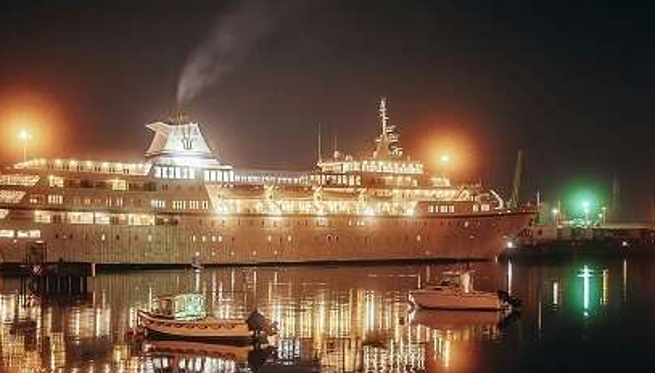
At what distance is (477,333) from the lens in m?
40.3

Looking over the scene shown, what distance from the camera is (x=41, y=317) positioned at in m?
41.9

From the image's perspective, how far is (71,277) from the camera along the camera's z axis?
187ft

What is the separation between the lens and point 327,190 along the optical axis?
7909 cm

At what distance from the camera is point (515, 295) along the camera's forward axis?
192 feet

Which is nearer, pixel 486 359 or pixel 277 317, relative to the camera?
pixel 486 359

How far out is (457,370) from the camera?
31182 mm

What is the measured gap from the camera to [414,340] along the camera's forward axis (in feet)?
122

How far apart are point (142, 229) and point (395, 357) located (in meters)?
40.5

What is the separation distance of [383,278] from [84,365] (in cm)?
3664

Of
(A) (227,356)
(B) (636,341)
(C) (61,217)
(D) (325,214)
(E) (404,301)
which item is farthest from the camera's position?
(D) (325,214)

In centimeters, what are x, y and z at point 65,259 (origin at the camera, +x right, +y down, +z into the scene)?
(-1891, 529, 6684)

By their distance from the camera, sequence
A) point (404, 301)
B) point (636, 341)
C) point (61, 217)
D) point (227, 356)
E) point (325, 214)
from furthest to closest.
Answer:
point (325, 214), point (61, 217), point (404, 301), point (636, 341), point (227, 356)

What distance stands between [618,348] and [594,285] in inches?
1243

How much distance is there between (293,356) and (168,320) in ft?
17.2

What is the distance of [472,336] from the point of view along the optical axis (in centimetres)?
3920

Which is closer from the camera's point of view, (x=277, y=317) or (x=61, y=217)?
(x=277, y=317)

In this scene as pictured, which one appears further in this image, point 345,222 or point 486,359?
point 345,222

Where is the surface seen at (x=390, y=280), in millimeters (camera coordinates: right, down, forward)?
(4160, 6305, 63548)

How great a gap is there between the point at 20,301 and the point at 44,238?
1789 centimetres

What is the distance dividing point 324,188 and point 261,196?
580 centimetres

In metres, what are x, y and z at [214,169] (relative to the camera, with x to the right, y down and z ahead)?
(-8.91, -1.33, 74.04)

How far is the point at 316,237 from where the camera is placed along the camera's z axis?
7783 cm
